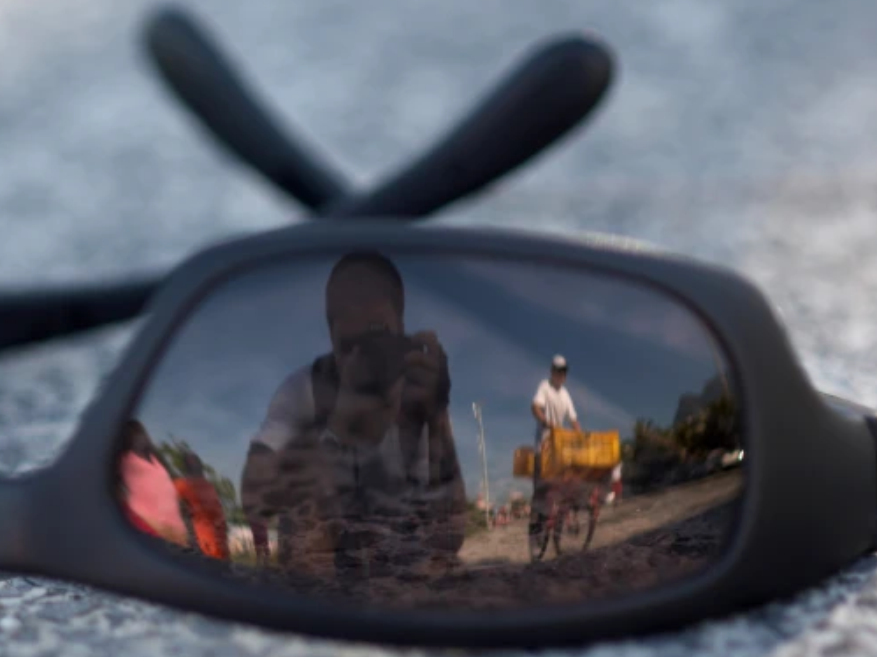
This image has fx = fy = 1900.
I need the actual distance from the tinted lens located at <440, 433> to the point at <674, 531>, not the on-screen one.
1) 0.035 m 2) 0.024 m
2
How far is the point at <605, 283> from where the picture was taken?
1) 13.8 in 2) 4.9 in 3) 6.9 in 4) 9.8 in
3
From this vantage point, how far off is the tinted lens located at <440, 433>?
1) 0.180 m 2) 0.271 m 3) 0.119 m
1
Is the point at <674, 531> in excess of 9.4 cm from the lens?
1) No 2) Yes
2
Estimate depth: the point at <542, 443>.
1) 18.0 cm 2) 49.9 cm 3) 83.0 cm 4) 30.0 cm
1
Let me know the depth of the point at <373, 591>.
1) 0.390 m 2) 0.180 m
2
